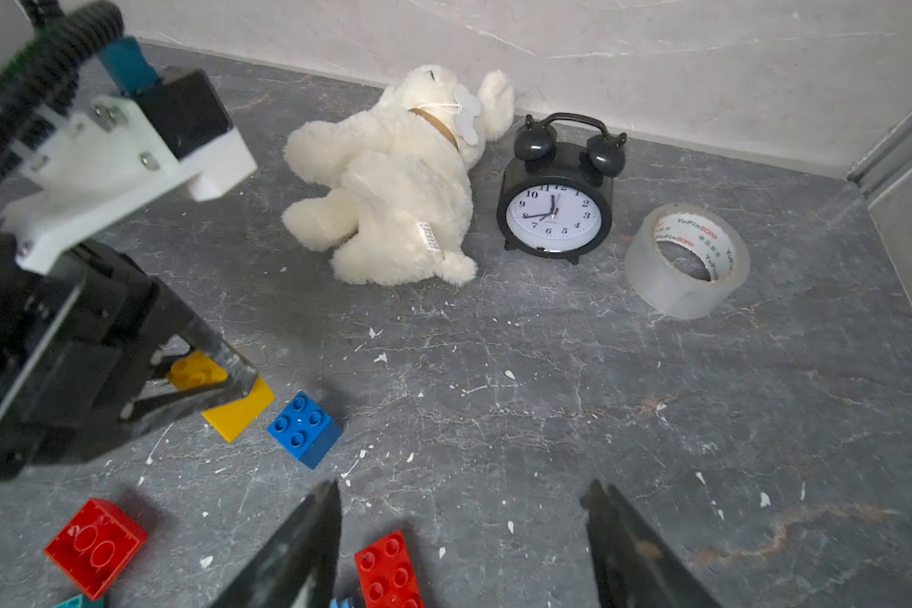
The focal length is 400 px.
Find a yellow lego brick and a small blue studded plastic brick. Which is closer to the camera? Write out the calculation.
Yellow lego brick: pixel (195, 371), depth ≈ 19.4 cm
Small blue studded plastic brick: pixel (302, 428), depth ≈ 27.2 cm
Depths: 19.4 < 27.2
Closer: yellow lego brick
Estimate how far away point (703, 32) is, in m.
0.44
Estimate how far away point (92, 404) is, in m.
0.13
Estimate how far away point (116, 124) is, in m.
0.15
